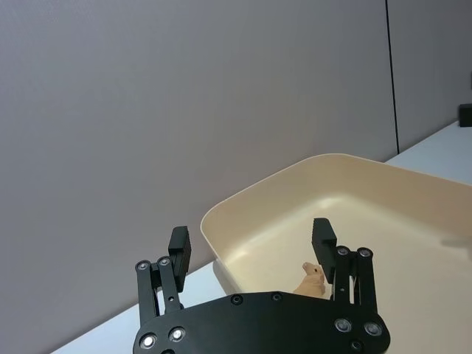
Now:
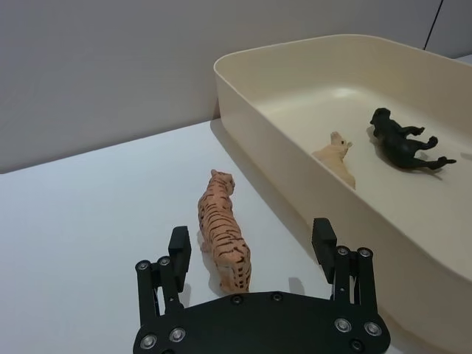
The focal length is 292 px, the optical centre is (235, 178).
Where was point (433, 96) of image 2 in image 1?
[404, 197]
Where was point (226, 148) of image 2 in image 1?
[223, 289]
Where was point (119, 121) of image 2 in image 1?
[129, 284]
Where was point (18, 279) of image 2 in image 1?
out of view
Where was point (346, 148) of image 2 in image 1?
hidden
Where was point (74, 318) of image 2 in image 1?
out of view
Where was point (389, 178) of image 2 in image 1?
hidden
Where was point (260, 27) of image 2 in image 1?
[233, 177]
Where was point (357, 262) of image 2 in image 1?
on the gripper
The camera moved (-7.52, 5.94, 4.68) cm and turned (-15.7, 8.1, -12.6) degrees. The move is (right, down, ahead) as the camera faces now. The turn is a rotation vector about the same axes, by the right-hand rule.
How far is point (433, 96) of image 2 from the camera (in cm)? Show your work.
In image 1: (404, 197)
Lens distortion: small
Without the rotation = (404, 197) rotated by (15.7, -8.1, 12.6) degrees = (354, 148)
Disparity in x = 354 - 433 = -79 px
Pixels from centre = 354 - 235 = 119 px
Depth = (focal length * move right - pixels from centre * move ahead) / disparity = (292 * (-7.52) - 119 * 4.68) / (-79) = (-2195.84 - 556.92) / (-79) = -2752.76 / (-79) = 34.8 cm
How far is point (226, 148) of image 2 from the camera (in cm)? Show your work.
In image 1: (223, 289)
Lens distortion: small
Without the rotation = (223, 289) rotated by (15.7, -8.1, 12.6) degrees = (169, 197)
Disparity in x = 169 - 226 = -57 px
Pixels from centre = 169 - 235 = -66 px
Depth = (focal length * move right - pixels from centre * move ahead) / disparity = (292 * (-7.52) - (-66) * 4.68) / (-57) = (-2195.84 - (-308.88)) / (-57) = -1886.96 / (-57) = 33.1 cm
